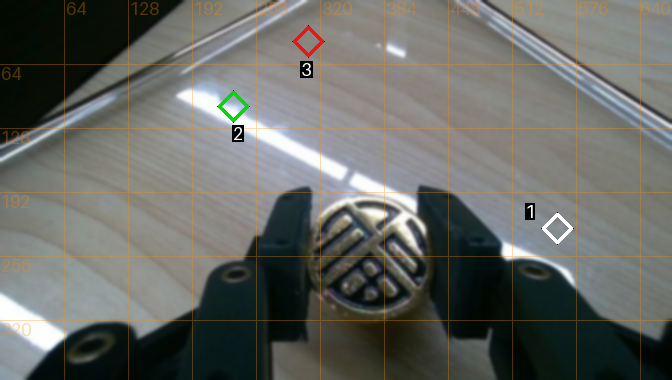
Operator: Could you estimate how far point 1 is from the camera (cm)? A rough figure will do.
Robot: 12 cm.
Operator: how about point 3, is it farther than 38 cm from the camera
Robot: No.
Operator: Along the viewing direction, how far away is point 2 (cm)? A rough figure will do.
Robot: 15 cm.
